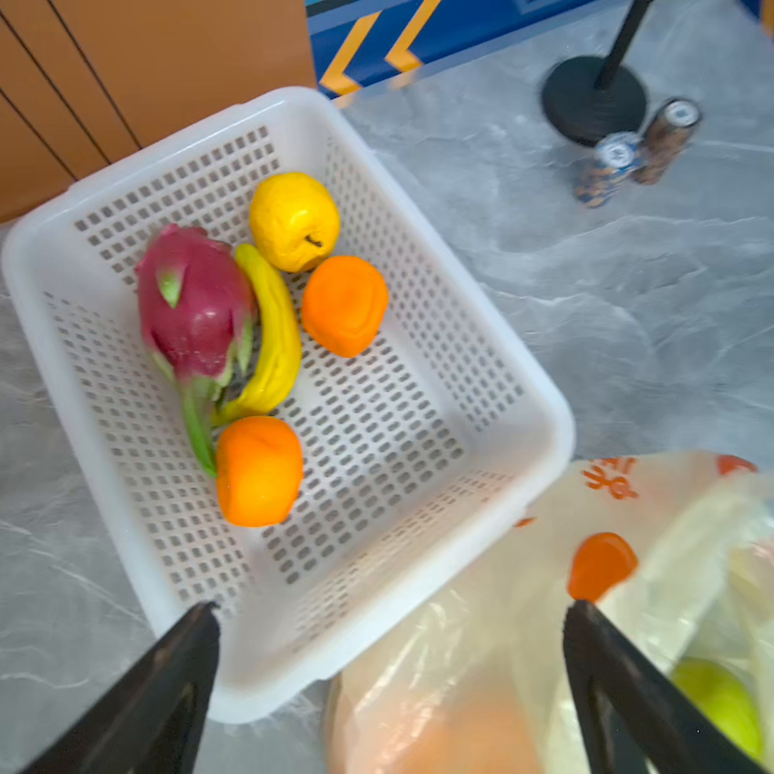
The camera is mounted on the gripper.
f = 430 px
Would sliding the green fruit seen at 707,684 leftward in the image start closing the horizontal gap to the orange seen at 260,460?
Yes.

Dragging a cursor across the photo from the left edge to the right edge, which would it pass first, the banana seen at 268,388 or the green fruit seen at 707,684?
The banana.

Would the right arm have the shorter reach to the bag seen at 673,565, if arms stood at the photo's left and right edges?
Yes.

